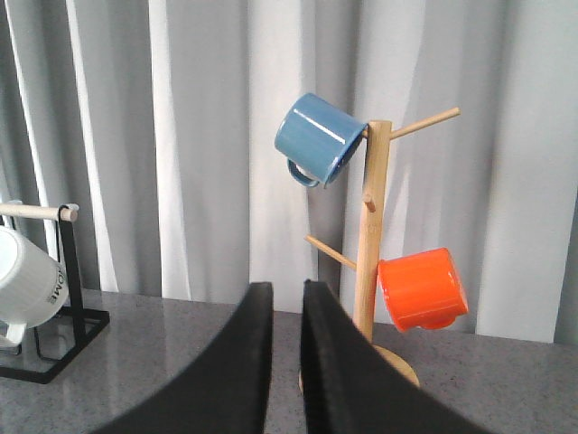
Looking at this photo, what's the depth of the point at column 80, row 207? Tell me briefly. Answer: Roughly 68.7 cm.
Is the point at column 74, row 126 located more distant from the camera compared to the point at column 478, row 27? Reply YES or NO. Answer: YES
What's the spatial distance between the point at column 405, row 97 and the point at column 74, row 126? Tell me briefly. Answer: Just about 46.1 cm.
How far back from the lens is the point at column 128, row 325? Answer in a sentence. Answer: The depth is 60.2 cm.
What's the camera's distance to the point at column 405, row 97? Answer in a sentence. Answer: It's 51.2 cm away.
Depth estimate for the point at column 368, row 107, please. Answer in a sentence. Answer: I'd say 53.3 cm.
